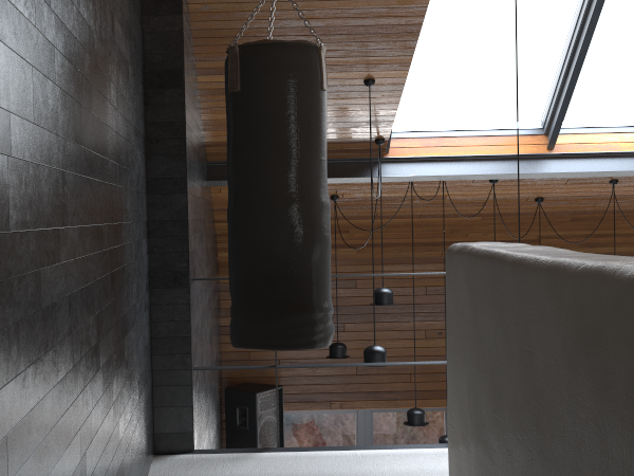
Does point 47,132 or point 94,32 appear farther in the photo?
point 94,32

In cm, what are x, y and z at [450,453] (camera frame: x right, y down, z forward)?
(53, 85, 375)

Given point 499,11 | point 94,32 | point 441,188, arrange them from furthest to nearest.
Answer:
point 441,188, point 499,11, point 94,32

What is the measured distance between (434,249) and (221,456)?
4990 millimetres

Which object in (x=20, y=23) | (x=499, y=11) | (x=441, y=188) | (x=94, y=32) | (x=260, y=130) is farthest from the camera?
(x=441, y=188)

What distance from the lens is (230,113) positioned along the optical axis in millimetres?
3887

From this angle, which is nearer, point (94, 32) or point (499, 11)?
point (94, 32)

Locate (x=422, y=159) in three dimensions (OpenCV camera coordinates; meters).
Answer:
(0.82, -0.62, 7.44)

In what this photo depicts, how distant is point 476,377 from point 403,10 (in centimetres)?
284

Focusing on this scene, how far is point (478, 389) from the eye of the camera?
326 cm

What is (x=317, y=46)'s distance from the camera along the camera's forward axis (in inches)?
155

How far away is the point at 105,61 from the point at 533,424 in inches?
71.0

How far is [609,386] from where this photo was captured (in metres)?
2.06

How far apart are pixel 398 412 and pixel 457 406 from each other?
6659 mm

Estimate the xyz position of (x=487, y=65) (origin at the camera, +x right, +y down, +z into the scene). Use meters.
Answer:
(1.26, -1.28, 7.06)

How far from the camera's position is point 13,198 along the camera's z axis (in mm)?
1696

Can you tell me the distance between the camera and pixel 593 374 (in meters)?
2.15

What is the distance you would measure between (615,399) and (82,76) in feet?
5.36

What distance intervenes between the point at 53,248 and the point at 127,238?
1665mm

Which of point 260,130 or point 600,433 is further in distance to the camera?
point 260,130

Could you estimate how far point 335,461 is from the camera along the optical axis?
184 inches

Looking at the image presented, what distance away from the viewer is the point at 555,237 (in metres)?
9.33

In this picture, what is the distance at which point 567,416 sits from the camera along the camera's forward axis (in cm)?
235
